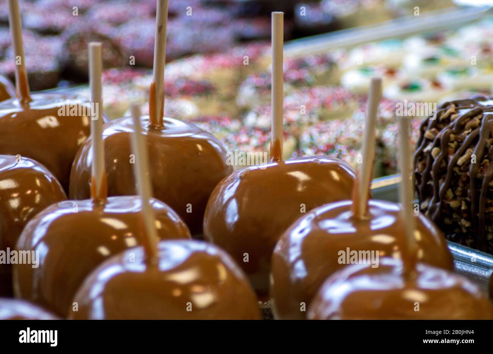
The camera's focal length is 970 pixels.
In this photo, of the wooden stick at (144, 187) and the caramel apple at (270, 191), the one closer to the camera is the wooden stick.
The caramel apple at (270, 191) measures 7.1 centimetres across.
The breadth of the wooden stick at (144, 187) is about 0.5 centimetres.
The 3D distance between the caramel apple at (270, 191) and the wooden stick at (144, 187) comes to 12.2 centimetres.
